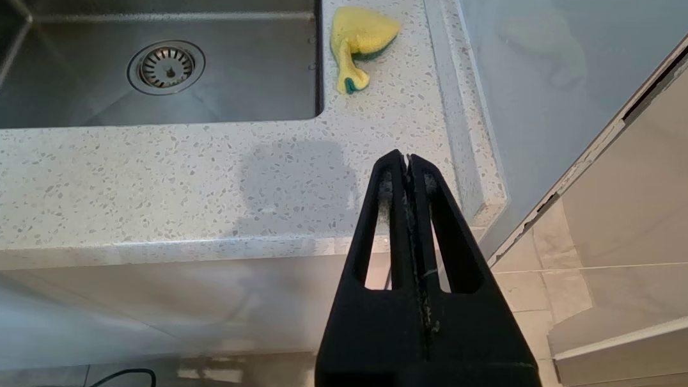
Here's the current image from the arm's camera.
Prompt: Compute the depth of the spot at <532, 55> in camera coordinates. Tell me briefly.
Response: About 23.4 centimeters from the camera.

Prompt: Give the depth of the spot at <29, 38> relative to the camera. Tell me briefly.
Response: 69.8 centimeters, roughly.

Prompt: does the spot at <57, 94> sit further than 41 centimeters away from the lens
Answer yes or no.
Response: yes

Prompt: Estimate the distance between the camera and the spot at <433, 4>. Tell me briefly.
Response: About 38.2 centimeters.

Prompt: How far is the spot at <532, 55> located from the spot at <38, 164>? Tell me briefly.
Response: Roughly 35.5 centimeters in a straight line.

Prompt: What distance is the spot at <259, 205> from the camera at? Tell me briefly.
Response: 31.0 centimeters.

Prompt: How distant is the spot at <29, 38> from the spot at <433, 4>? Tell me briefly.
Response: Straight line: 67.6 centimeters.

